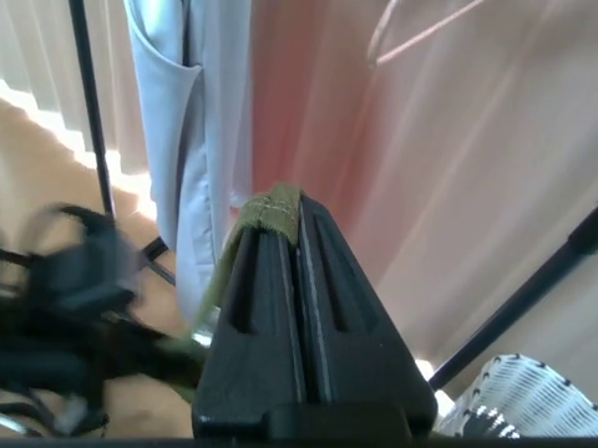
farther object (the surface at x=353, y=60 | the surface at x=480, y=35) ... The surface at x=353, y=60
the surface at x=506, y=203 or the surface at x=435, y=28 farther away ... The surface at x=506, y=203
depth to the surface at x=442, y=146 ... 27.7 in
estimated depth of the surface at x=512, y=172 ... 26.5 in
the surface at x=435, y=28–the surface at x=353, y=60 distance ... 5.3 in
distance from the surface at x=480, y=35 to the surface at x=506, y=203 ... 10.8 in
